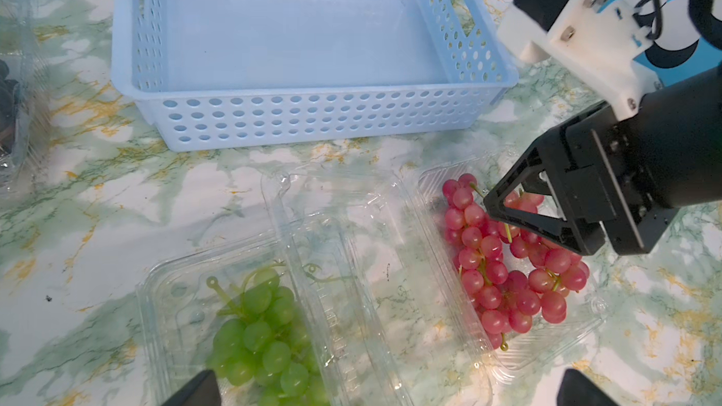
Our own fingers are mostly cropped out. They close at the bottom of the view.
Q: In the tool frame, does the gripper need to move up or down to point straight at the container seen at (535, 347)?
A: Shift down.
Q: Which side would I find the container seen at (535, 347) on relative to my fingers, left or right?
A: Right, no doubt.
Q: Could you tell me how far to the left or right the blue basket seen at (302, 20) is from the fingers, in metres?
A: Something like 0.095 metres to the left.
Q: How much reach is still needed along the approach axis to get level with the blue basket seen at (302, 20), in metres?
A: 0.391 metres from the fingertips.
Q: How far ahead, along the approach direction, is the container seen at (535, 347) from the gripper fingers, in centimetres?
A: Roughly 16.4 centimetres.
